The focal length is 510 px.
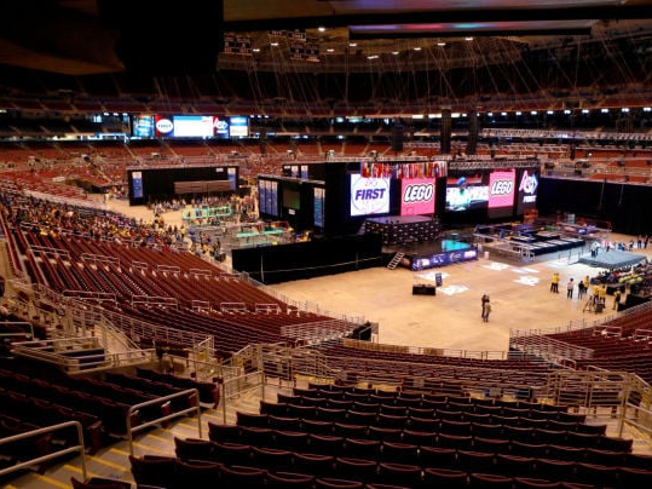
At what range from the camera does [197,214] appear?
40.7 metres

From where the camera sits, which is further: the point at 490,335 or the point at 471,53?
the point at 471,53

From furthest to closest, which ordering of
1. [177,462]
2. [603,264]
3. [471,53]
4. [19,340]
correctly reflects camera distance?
[471,53] > [603,264] > [19,340] > [177,462]

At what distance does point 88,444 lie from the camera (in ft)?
19.6

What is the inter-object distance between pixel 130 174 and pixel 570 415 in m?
45.3

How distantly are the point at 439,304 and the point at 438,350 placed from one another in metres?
7.28

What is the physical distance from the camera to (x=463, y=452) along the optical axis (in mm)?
6022

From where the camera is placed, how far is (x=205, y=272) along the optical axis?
79.1 ft

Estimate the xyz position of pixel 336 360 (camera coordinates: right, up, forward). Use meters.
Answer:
(0.29, -3.10, 13.71)

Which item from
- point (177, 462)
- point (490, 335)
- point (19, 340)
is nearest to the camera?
point (177, 462)

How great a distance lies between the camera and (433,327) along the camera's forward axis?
69.9ft

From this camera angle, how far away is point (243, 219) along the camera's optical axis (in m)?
40.3

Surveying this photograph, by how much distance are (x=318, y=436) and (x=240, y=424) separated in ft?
4.05

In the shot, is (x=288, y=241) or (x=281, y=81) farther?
(x=281, y=81)

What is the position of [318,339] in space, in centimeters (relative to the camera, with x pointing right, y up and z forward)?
(-24, -308, 1655)

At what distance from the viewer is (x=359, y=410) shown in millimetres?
8191

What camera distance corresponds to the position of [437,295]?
84.6ft

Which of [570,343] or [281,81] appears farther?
[281,81]

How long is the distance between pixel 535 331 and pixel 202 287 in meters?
13.7

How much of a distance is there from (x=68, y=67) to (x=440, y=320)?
61.6 ft

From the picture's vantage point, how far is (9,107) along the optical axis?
55.2m

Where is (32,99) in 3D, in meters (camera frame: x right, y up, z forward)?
(-34.13, 16.78, 59.05)

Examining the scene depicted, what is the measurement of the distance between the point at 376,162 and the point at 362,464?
29.5 m
